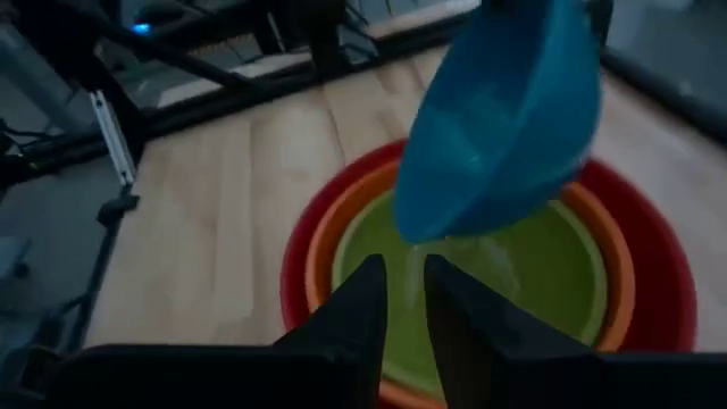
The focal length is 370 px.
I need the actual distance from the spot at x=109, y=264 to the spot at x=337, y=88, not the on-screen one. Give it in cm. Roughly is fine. My estimate is 44 centimeters.
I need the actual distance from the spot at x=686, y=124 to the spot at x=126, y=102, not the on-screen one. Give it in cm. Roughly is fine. My estimate is 80 centimeters.
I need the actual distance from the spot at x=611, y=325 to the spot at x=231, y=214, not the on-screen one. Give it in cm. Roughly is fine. My estimate is 42 centimeters.
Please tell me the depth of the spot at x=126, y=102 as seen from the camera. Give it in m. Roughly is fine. 0.61 meters.
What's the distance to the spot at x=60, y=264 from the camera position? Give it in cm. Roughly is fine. I'd say 49 centimeters.
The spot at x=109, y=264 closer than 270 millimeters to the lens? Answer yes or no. no
